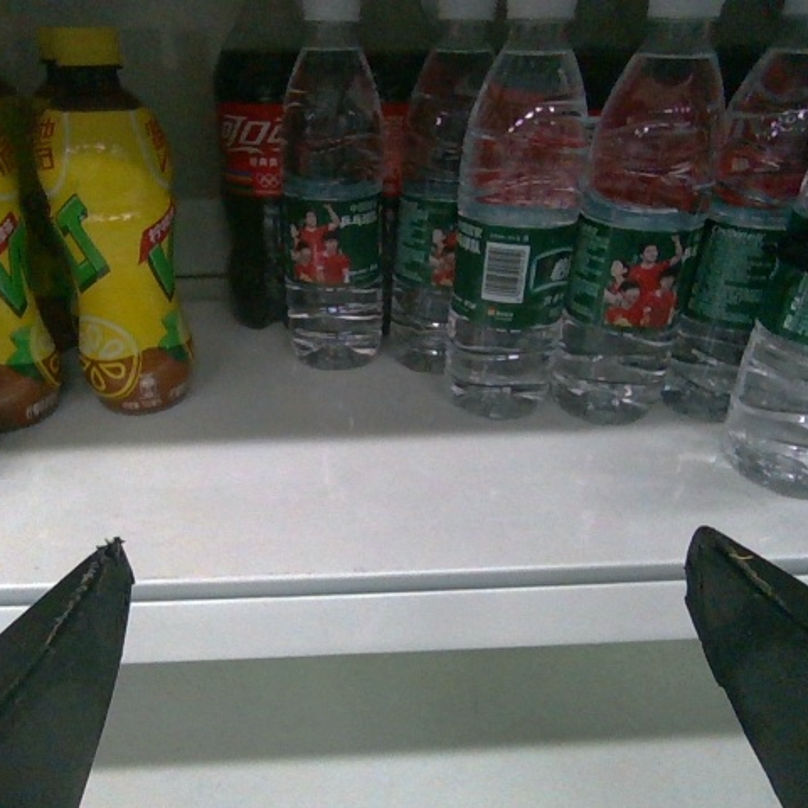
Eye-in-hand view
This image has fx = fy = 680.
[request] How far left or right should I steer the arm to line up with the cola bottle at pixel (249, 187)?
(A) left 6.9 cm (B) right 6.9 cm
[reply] A
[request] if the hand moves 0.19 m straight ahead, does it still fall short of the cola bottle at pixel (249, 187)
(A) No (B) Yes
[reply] B
